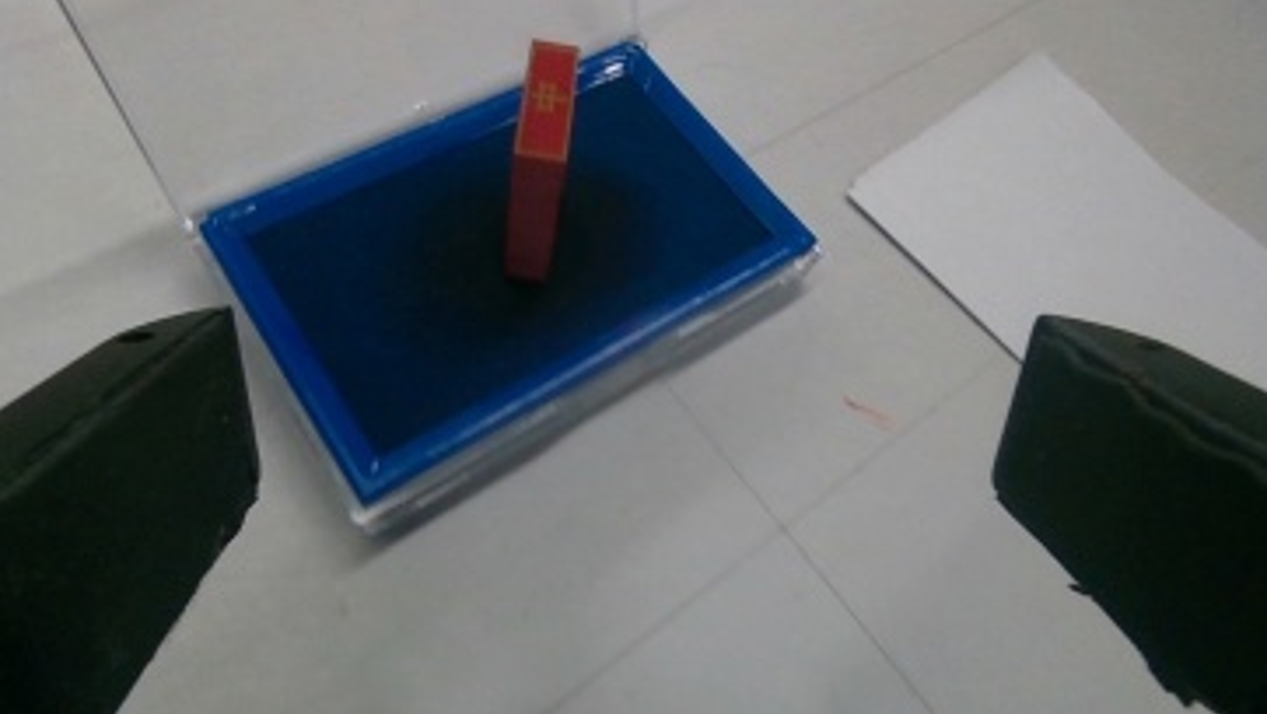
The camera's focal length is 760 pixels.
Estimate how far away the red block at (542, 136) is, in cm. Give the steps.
Physical span ≈ 5.0 cm
Endpoints: (525, 276), (554, 44)
Span in the image = √((554 − 525)² + (276 − 44)²) = 234 px
Distance = focal length × physical span / span in the image = 760 × 5.0 / 234 = 16.2 cm
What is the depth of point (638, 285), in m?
0.188
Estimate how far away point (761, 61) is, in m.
0.246
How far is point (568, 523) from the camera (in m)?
0.175
